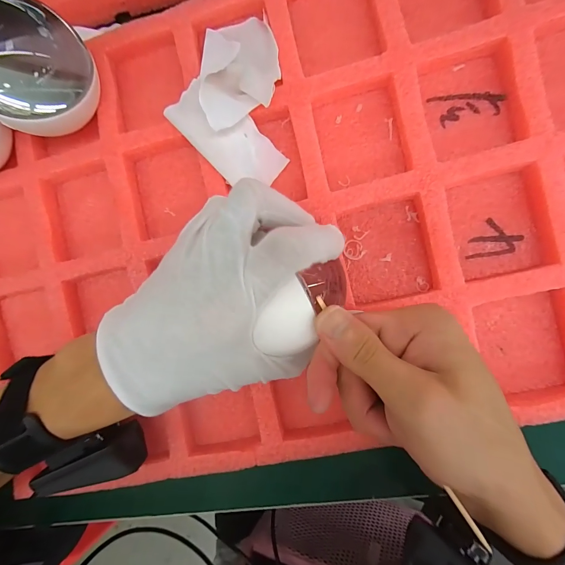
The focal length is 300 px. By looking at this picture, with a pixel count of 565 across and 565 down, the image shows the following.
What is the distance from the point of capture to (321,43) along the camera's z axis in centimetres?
21.8

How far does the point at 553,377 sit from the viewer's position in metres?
0.201

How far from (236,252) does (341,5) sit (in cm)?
21.1

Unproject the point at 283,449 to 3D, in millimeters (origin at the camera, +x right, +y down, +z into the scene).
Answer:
(0, 115, 210)

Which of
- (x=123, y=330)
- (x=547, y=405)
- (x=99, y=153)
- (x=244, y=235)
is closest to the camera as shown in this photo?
(x=244, y=235)

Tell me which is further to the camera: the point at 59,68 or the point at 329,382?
the point at 59,68

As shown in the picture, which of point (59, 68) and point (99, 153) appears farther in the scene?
point (99, 153)

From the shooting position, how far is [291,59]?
0.674 ft

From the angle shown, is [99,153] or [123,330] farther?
[99,153]

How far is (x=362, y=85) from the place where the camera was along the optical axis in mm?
202

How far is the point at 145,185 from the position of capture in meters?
0.235

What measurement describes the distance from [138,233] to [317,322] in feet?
0.502

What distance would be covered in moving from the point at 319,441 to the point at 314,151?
0.643 feet

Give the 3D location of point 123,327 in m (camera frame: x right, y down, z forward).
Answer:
(-0.086, 0.024, 0.164)

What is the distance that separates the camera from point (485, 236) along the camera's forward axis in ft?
0.668

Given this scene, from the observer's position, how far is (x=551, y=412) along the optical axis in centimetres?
18.6

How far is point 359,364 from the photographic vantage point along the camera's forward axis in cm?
14.5

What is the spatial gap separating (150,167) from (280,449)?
0.229 m

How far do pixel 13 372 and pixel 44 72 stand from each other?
189 mm

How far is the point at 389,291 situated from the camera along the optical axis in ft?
0.700

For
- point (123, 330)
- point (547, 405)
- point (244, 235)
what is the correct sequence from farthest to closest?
point (547, 405)
point (123, 330)
point (244, 235)

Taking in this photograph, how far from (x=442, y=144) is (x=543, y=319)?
13.4 cm

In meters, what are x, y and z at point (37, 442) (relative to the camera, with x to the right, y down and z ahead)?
(-0.138, 0.091, 0.172)
